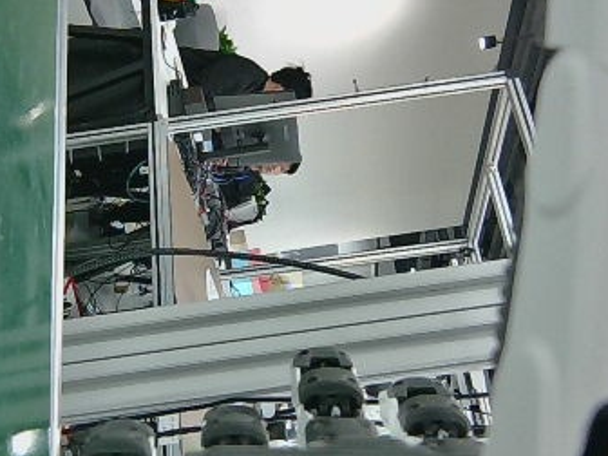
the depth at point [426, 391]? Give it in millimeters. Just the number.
205

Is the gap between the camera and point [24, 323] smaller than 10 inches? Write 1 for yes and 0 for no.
0

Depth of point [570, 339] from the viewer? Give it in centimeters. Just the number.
6.8

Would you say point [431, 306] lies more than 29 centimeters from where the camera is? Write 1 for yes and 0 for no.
1

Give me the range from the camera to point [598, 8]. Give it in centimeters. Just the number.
7.1

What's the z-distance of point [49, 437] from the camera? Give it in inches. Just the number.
14.0

